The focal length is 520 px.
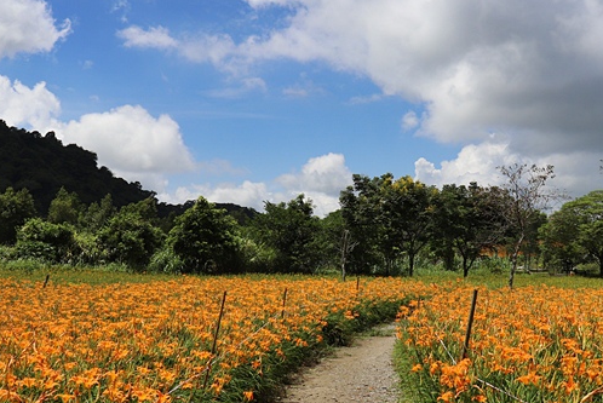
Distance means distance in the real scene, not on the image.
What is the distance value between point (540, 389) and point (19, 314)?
22.9 ft

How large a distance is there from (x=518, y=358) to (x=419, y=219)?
77.5 feet

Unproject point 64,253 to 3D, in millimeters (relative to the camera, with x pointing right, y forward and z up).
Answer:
(-11252, 25350, -2501)

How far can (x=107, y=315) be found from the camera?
26.4 ft

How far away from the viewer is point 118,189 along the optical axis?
237ft

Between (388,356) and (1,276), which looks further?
(1,276)

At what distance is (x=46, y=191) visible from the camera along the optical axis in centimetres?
6319

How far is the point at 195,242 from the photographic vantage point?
917 inches

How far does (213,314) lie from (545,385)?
5095mm

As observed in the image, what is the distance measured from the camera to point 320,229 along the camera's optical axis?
90.3 feet

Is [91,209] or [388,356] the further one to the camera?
[91,209]

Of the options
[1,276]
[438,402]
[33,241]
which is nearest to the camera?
[438,402]

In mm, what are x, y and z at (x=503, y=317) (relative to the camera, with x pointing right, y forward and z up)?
(3001, 7531, -1732)

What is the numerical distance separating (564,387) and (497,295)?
829 centimetres

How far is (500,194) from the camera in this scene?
2161 centimetres

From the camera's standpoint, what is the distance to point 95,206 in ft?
196

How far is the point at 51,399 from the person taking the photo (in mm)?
3939

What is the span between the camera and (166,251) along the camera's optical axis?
24687 millimetres

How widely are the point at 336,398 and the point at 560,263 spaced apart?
47.3 meters

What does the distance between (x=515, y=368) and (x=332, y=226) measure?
23060 mm

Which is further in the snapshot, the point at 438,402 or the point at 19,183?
the point at 19,183

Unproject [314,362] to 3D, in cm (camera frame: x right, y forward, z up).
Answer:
(21, 813, -254)

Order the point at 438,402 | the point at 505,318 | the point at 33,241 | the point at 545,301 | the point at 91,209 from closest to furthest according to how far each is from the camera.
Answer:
1. the point at 438,402
2. the point at 505,318
3. the point at 545,301
4. the point at 33,241
5. the point at 91,209
